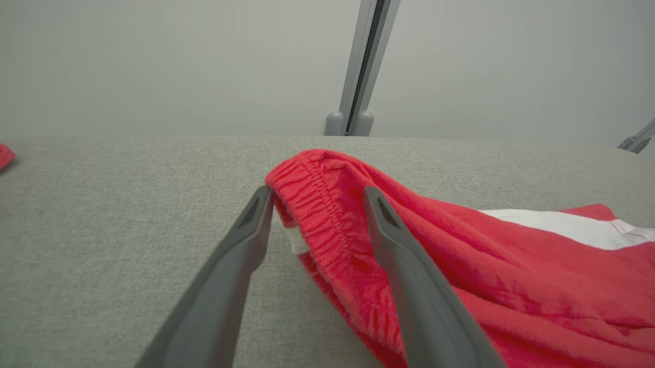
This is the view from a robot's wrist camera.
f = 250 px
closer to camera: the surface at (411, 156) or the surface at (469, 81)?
The surface at (411, 156)
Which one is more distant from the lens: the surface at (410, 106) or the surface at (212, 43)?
The surface at (410, 106)
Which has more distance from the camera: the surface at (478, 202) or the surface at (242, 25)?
The surface at (242, 25)
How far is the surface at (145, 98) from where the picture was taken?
19.0 inches
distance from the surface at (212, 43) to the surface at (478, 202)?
18.7 inches
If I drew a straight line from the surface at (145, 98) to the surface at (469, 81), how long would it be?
27.4 inches
